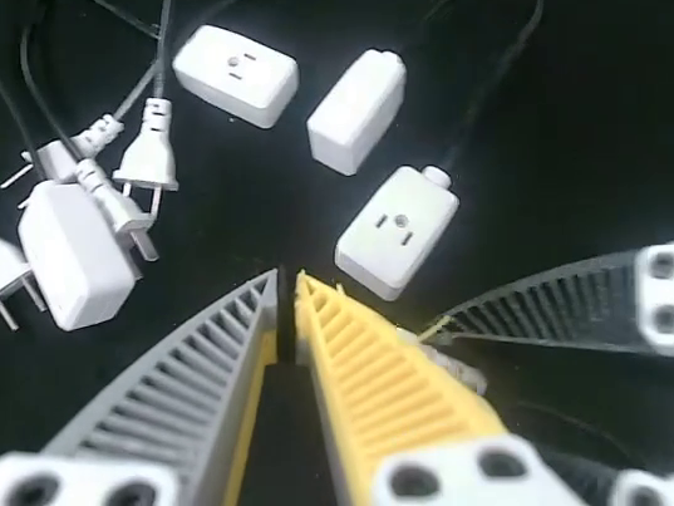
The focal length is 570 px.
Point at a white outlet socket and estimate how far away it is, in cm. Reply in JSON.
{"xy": [397, 230], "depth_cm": 21.7}
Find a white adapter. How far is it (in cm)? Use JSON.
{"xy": [74, 255], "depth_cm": 20.0}
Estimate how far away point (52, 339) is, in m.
0.215
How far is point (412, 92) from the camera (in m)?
0.264
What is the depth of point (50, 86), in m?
0.259
